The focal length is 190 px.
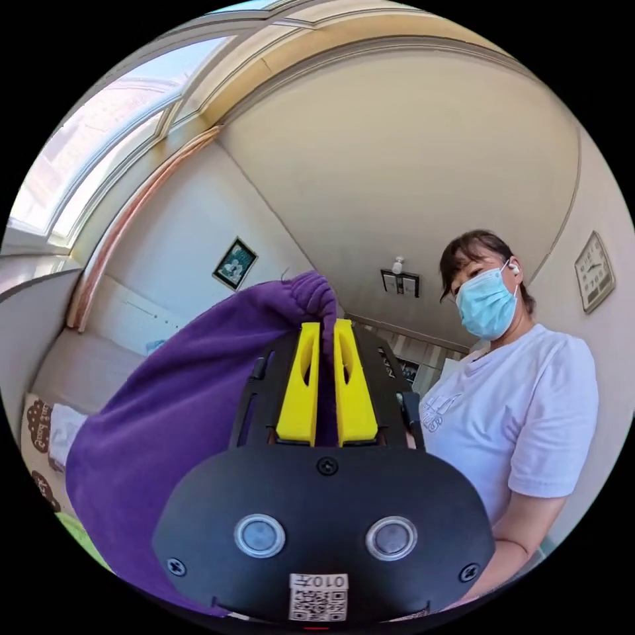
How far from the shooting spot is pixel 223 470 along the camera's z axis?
43 mm

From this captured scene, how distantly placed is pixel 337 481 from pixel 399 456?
21 millimetres

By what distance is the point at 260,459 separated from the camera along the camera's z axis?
0.048m

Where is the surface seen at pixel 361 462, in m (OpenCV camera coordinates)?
(0.013, 0.043, 0.047)

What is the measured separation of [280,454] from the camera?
0.164 ft

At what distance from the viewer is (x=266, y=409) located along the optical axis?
70 mm

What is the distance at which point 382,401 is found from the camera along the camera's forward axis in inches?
2.87

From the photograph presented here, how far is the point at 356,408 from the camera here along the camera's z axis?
7.1cm

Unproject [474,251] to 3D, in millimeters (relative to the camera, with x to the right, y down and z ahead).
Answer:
(613, -288, 542)

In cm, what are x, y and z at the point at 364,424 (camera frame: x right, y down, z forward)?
(1.8, 3.9, 6.5)

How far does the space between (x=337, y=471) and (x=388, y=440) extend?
24mm

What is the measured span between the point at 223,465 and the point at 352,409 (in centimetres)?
5.3

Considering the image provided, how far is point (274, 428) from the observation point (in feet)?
0.214

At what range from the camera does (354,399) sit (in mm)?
74

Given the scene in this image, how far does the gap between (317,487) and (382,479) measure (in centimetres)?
2.0

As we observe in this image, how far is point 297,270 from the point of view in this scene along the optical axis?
3208 mm
